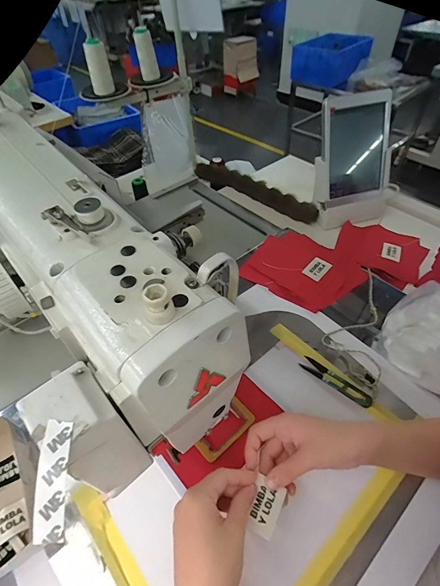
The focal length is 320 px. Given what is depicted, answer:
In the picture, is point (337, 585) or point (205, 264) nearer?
point (205, 264)

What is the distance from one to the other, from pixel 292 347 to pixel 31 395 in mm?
379

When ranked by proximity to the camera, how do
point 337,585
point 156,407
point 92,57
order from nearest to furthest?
point 156,407, point 337,585, point 92,57

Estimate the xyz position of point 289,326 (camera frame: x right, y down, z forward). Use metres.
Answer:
(0.114, 0.055, 0.524)

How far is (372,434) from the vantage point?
32.7cm

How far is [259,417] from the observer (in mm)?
423

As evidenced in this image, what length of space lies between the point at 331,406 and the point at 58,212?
40.1 cm

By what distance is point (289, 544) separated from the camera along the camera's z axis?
353 millimetres

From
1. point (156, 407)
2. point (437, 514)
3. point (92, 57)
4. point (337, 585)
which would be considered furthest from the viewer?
point (92, 57)

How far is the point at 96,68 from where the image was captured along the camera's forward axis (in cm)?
74.8

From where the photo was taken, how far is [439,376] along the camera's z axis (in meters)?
0.439

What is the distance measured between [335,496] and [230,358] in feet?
0.833

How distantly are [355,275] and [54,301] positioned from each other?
20.30 inches

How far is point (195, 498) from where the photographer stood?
28.5 cm

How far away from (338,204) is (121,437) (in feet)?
2.225

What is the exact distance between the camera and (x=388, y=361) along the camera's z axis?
0.460 metres

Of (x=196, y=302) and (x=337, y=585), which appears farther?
(x=337, y=585)

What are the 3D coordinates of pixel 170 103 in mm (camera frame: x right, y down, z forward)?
(-136, -519, 885)

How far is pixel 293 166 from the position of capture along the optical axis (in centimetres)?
92.2

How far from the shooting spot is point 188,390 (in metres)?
0.236

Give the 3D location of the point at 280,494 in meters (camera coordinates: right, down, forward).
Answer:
(0.062, 0.206, 0.330)

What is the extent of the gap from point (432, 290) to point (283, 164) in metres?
0.601

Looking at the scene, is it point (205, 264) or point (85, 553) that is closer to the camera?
point (205, 264)
